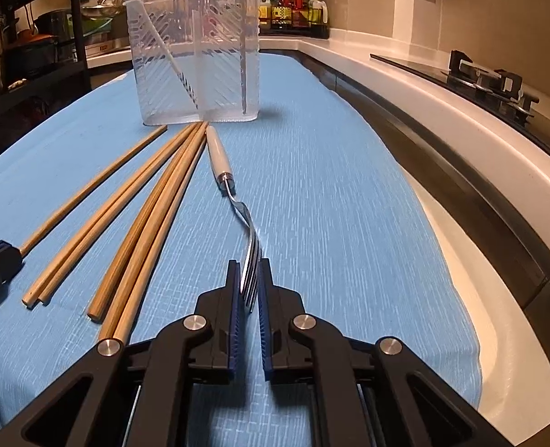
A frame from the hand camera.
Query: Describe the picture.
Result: A black gripper reaches toward a fork lying beside several wooden sticks on a blue surface, with a clear textured container behind them and a stove off to the right.
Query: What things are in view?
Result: Fork, sticks, clear container, blue surface, stove, black gripper
Query: Can you tell how far the spice rack located at (284, 8) is from the camera?
Result: 104.4 cm
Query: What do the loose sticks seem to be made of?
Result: Wood or bamboo
Query: What is the depth value of the spot located at (197, 63)?
Result: 25.8 cm
